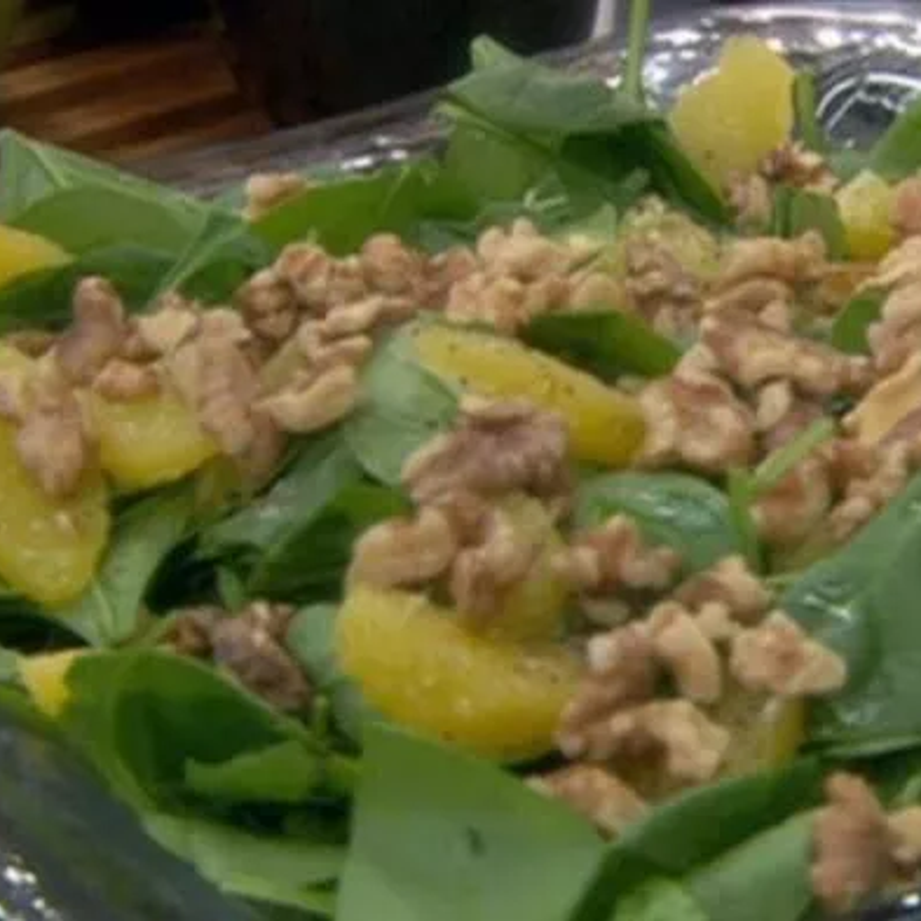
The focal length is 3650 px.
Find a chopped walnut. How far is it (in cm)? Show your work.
Pixel: (490, 453)
Edges: (401, 472), (565, 439)
Size in pixels = sqrt((565 - 401)^2 + (472 - 439)^2) = 167 px
Physical size: about 2.4 cm
Depth = focal length * physical size / size in pixels = 3650 * 2.4 / 167 = 52.5 cm
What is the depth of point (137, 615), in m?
0.539
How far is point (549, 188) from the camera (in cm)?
65.4
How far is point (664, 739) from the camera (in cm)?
48.8
